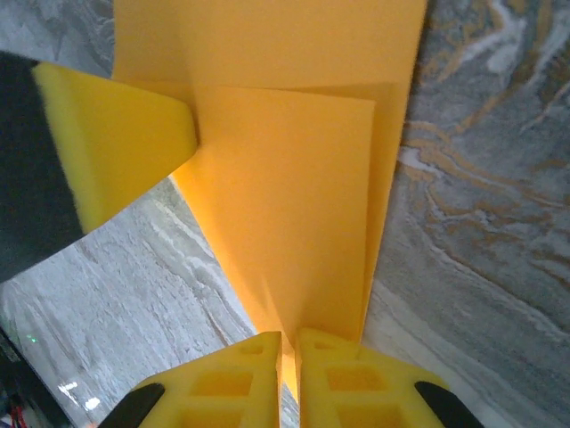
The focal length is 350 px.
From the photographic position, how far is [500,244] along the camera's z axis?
0.063 m

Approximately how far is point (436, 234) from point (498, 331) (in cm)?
2.2

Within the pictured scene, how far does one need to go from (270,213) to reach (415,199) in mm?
36

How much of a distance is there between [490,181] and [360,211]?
2.5cm

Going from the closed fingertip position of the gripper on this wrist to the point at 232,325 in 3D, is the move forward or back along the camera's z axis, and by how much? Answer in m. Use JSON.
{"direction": "forward", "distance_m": 0.021}

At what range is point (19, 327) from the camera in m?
0.282

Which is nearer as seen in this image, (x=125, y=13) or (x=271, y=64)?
(x=271, y=64)

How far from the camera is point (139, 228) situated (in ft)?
0.439

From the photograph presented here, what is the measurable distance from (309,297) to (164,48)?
8.1cm

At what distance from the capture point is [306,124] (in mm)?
77

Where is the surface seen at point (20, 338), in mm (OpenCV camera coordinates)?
(-221, 103, 287)

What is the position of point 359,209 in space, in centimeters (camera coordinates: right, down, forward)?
(1.6, -0.1, 7.6)

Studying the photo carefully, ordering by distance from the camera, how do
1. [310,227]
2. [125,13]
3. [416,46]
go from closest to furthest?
1. [416,46]
2. [310,227]
3. [125,13]

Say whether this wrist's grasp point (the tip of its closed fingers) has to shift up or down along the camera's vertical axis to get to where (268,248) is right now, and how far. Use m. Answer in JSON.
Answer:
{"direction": "up", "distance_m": 0.026}

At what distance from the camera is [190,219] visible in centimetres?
11.4

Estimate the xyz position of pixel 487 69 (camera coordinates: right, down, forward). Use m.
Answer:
(0.034, -0.024, 0.057)

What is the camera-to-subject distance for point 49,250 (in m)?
0.072

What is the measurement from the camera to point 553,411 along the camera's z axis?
0.211 feet

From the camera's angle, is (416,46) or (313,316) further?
(313,316)

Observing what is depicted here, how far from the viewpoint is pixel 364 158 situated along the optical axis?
0.236 feet

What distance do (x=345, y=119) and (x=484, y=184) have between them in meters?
0.029

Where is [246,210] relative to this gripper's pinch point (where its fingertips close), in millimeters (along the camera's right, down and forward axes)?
(-12, -36, 1)

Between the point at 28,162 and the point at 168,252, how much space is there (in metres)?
0.064

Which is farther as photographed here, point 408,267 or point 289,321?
point 289,321

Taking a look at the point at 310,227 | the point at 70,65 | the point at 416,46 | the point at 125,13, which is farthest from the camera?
the point at 70,65

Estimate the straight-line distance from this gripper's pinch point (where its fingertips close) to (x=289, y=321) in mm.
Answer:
6

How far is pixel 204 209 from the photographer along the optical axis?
106mm
